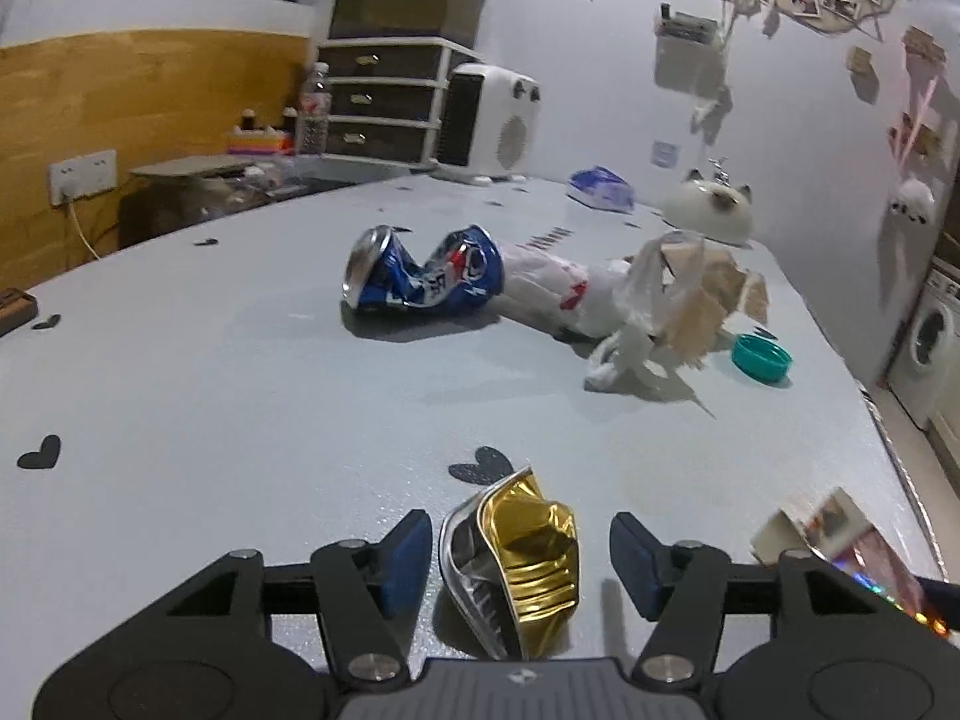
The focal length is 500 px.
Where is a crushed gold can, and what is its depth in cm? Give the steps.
Pixel: (529, 560)
Endpoints: (458, 610), (577, 531)
Apparent size = √((577 − 458)² + (610 − 531)²) = 143 px
Actual size ≈ 4.1 cm
Distance = focal length × actual size / apparent size = 500 × 4.1 / 143 = 14.3 cm
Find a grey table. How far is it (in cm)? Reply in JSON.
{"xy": [222, 401], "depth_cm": 21.5}
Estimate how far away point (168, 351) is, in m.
0.241
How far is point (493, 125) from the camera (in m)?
0.802
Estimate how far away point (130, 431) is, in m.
0.180
